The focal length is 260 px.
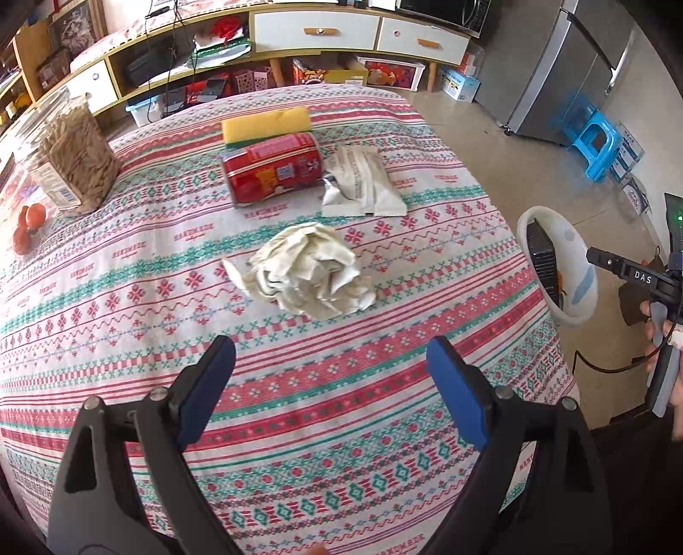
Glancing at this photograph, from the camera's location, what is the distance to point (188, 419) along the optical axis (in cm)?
6.4

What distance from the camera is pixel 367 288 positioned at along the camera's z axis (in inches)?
7.05

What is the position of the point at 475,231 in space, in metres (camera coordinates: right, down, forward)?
(0.152, -0.039, 0.244)

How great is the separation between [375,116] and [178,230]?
0.285 metres

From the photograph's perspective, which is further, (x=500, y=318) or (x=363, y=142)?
(x=363, y=142)

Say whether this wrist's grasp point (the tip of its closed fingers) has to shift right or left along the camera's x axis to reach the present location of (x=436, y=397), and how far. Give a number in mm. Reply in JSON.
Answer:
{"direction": "right", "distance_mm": 79}

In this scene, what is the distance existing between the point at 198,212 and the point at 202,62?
0.833 meters

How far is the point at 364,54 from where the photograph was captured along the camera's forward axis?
33.38 inches

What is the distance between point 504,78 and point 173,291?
4.954 feet

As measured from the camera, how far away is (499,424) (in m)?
0.055

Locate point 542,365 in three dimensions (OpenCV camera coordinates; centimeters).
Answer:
(21.5, 9.8, 18.7)

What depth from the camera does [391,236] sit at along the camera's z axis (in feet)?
0.751

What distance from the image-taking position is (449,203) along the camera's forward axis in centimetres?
25.4

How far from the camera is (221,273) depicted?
19.8 cm

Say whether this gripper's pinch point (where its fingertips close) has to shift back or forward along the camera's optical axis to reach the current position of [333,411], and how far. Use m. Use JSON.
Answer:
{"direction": "forward", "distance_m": 0.030}

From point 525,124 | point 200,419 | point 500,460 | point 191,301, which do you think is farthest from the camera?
point 525,124

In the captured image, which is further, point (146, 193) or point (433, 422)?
point (146, 193)

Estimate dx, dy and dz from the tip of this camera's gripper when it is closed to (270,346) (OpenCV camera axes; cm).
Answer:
(-4.2, 2.1, 4.8)

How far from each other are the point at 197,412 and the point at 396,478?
152 mm

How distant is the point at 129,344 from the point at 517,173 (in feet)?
4.090

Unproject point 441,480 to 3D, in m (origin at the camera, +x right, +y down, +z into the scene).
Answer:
(0.083, 0.158, 0.135)

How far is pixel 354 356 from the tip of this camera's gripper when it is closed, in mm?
59

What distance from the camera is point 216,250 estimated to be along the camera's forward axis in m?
0.206

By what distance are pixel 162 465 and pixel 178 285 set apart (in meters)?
0.175

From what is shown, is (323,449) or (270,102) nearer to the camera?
(323,449)

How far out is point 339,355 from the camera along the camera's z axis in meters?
0.179

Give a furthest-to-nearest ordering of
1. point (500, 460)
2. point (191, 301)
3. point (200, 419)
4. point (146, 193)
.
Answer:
point (146, 193) > point (191, 301) > point (200, 419) > point (500, 460)
